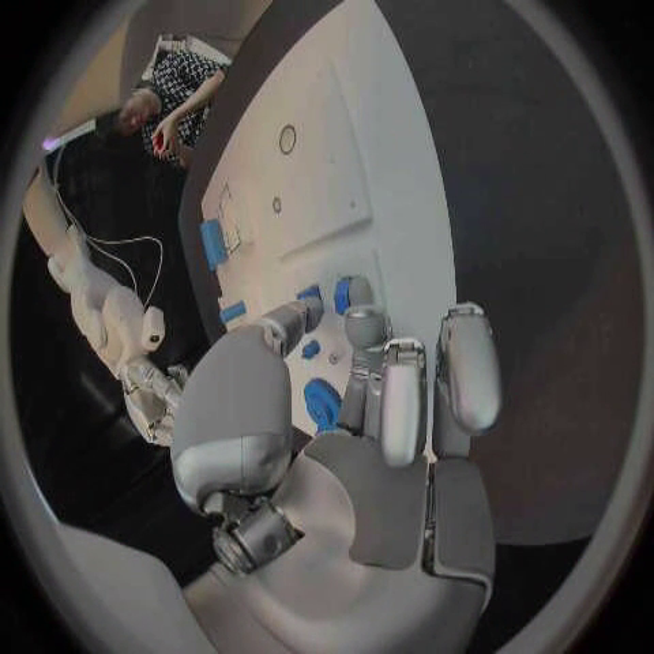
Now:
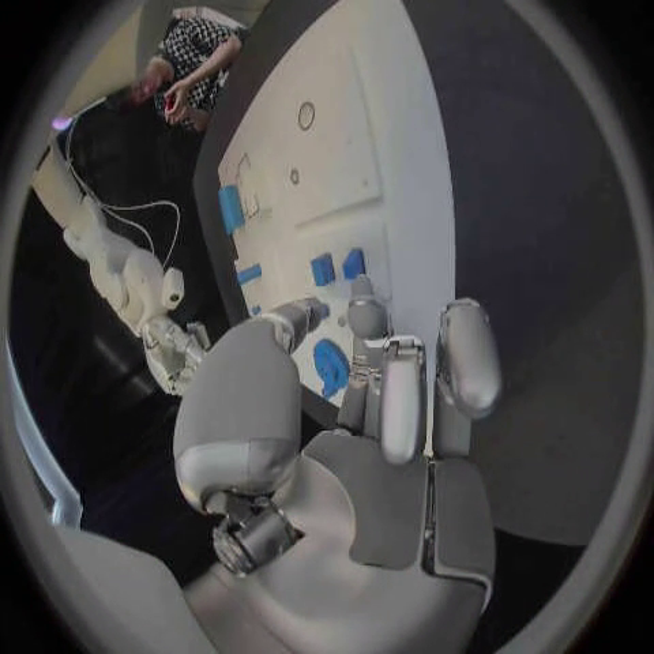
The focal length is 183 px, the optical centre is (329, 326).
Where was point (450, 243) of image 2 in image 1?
[448, 259]
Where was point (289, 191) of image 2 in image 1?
[272, 221]
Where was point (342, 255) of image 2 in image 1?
[331, 285]
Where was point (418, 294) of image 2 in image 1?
[417, 320]
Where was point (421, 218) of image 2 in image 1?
[415, 236]
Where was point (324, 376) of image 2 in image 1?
[317, 419]
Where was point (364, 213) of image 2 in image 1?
[353, 237]
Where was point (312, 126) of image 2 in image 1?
[294, 149]
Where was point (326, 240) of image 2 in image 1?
[313, 270]
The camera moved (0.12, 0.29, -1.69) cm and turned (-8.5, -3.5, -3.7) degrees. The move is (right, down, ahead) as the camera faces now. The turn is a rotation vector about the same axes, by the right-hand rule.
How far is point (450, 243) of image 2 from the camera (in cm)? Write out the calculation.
In image 1: (448, 259)
Lens distortion: too large to triangulate
Estimated depth ≈ 11.1 cm
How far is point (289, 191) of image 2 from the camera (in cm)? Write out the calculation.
In image 1: (272, 221)
Lens distortion: too large to triangulate
Estimated depth ≈ 18.0 cm
